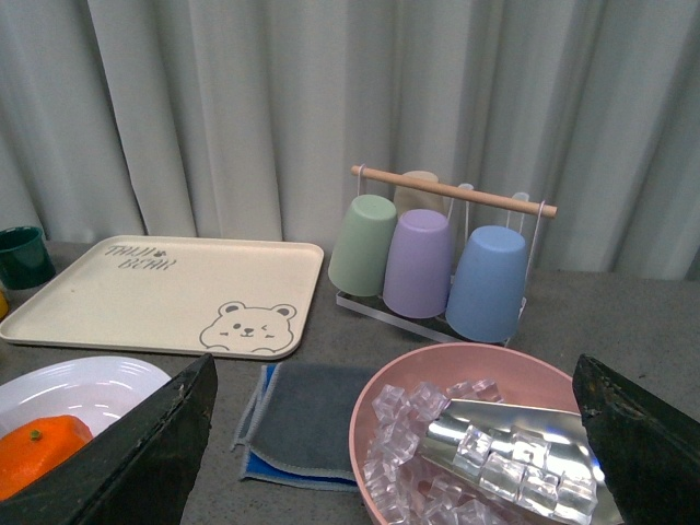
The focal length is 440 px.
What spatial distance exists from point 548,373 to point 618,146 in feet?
1.37

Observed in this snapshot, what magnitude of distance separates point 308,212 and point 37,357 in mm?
408

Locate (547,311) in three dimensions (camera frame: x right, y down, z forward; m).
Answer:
(0.273, 0.060, 0.600)

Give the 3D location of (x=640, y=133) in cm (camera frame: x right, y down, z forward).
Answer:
(39.4, -18.2, 58.7)

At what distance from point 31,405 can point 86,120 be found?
414mm

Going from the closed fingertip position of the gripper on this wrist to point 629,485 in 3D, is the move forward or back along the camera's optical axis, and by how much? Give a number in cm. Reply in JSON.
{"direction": "back", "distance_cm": 1.8}

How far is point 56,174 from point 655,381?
2.928ft

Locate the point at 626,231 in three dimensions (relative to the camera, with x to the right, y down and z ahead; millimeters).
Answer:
(438, -58, 686)

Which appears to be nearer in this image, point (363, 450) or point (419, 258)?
point (363, 450)

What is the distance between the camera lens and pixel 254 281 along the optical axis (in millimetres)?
649

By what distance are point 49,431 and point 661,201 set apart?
80.7 centimetres

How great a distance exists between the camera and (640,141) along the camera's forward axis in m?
0.59

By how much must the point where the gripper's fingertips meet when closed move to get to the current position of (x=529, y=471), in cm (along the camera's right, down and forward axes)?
(11.3, 11.5, 19.0)

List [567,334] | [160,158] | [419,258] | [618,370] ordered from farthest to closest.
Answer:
[160,158] → [567,334] → [618,370] → [419,258]

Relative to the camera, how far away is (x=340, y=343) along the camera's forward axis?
1.760 ft

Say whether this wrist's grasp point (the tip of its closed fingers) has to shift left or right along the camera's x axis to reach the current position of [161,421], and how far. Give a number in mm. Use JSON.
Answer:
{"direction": "left", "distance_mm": 41}

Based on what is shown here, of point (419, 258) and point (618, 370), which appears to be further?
point (618, 370)

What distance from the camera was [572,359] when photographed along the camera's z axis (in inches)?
20.38

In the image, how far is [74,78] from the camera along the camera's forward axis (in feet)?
1.96

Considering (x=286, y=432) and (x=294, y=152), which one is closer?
(x=286, y=432)

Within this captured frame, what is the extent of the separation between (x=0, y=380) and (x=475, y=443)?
0.51 metres

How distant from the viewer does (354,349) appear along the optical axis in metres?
0.53

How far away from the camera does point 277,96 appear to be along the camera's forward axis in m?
0.61

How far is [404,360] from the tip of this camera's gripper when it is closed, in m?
0.28

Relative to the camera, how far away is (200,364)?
0.09m

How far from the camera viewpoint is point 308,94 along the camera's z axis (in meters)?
0.59

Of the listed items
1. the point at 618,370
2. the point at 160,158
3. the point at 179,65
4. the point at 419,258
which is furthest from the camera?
the point at 160,158
